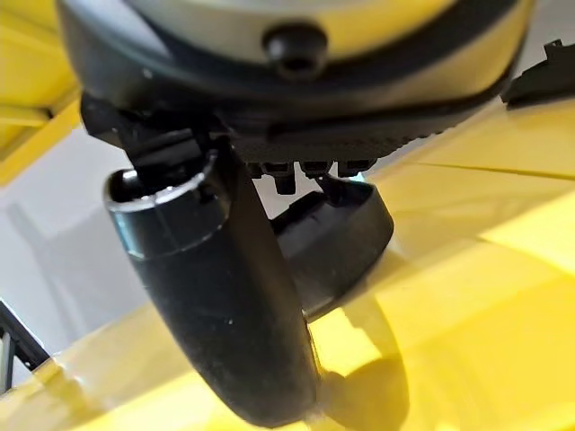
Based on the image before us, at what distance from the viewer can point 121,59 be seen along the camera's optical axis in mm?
45

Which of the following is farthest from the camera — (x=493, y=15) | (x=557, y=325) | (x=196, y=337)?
(x=557, y=325)

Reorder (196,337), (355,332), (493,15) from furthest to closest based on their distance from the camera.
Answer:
(355,332) → (196,337) → (493,15)

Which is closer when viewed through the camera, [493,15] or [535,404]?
[493,15]

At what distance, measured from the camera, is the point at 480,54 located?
0.05m

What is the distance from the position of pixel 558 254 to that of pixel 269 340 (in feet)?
0.41

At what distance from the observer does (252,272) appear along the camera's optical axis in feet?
0.21

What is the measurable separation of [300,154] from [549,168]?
185mm

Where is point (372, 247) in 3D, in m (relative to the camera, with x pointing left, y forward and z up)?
(-0.050, 0.157, -0.013)

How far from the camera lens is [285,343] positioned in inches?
2.83

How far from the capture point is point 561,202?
135 mm

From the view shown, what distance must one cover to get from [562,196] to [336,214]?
0.12m

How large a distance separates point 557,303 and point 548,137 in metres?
0.18

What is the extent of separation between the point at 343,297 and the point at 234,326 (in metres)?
0.11

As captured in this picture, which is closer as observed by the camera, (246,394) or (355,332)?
(246,394)

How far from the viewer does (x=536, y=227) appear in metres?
0.13

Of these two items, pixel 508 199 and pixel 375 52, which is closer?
pixel 375 52

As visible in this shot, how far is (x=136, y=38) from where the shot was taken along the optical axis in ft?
0.14

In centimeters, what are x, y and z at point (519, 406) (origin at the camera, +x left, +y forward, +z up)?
(-6.5, 7.4, -5.1)

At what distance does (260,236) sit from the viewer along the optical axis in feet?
0.21

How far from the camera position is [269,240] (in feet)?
0.23

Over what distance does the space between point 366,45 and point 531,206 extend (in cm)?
15.9

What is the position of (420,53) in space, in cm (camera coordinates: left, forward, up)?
(-2.2, 4.4, 2.8)
